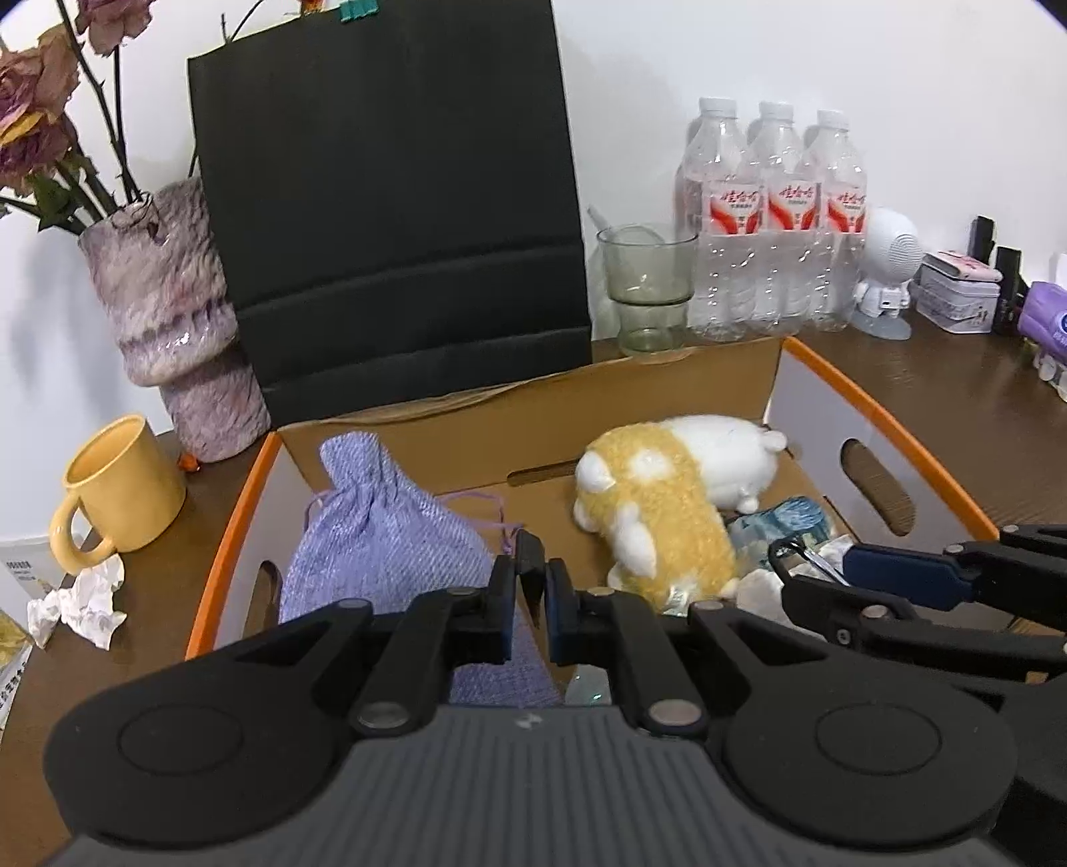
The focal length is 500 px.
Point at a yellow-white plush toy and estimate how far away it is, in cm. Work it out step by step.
Position in the image: (653, 483)
Edges: (577, 466), (723, 523)
Apparent size = √((723 − 577)² + (523 − 466)²) = 157 px
True size ≈ 7.5 cm
Depth = focal length × true size ÷ apparent size = 500 × 7.5 ÷ 157 = 23.9 cm
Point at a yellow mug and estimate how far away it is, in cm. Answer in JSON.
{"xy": [120, 477], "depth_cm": 28.1}
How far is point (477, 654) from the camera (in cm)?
9.5
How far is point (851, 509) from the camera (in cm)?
24.0
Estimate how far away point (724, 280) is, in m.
0.406
